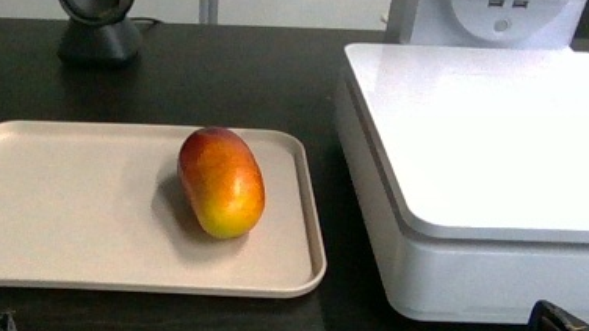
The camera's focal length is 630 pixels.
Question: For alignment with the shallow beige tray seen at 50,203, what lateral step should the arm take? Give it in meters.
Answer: left: 0.139m

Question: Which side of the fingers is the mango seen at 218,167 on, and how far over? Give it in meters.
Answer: left: 0.003m

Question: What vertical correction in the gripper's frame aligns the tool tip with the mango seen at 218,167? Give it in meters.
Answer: down: 0.158m

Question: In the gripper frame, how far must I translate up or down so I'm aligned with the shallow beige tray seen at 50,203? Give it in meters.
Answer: down: 0.206m

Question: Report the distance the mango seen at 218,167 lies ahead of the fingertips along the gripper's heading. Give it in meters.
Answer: 0.332m

